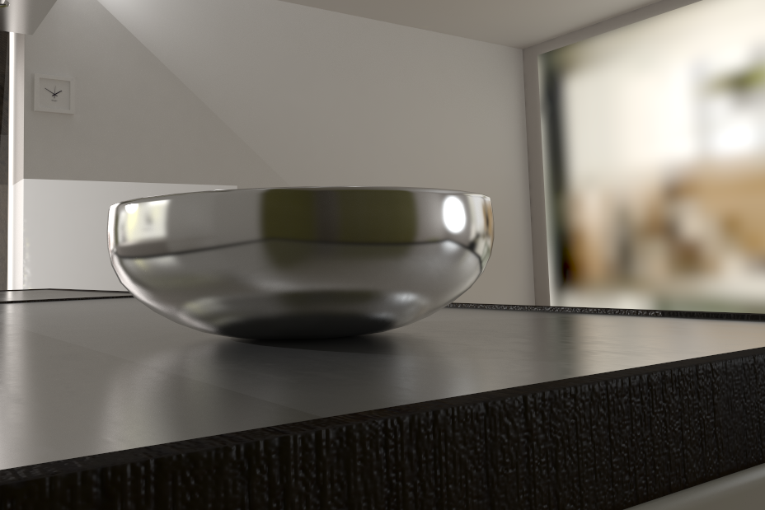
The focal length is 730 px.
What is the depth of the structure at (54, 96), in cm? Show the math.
Edges: (34, 93), (74, 93)
Actual size ~ 19.3 cm
Size in pixels = 74 - 34 = 40 px
Distance from the camera = focal length * actual size / size in pixels = 730 * 19.3 / 40 = 352.2 cm
